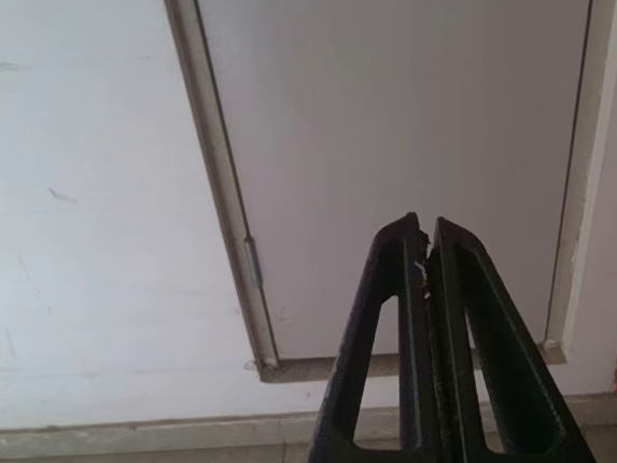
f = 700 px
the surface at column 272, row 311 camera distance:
1.28 m
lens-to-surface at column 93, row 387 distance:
1.40 m
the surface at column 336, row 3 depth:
0.93 m
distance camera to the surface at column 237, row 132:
1.05 m
